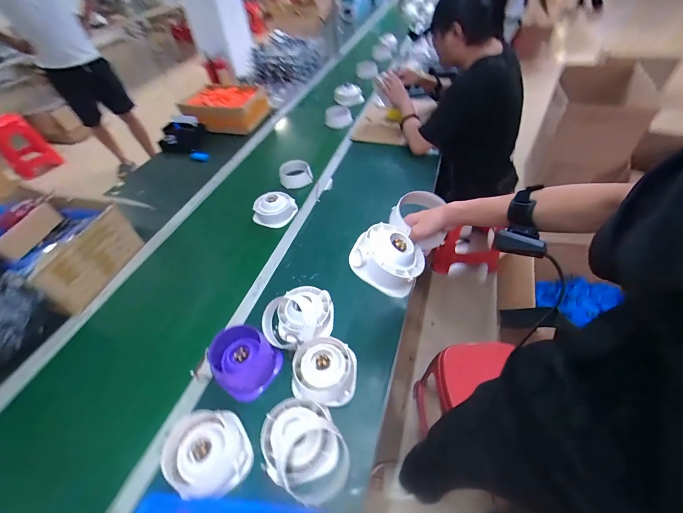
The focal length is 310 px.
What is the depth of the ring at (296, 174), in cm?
122.3
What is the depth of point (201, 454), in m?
0.52
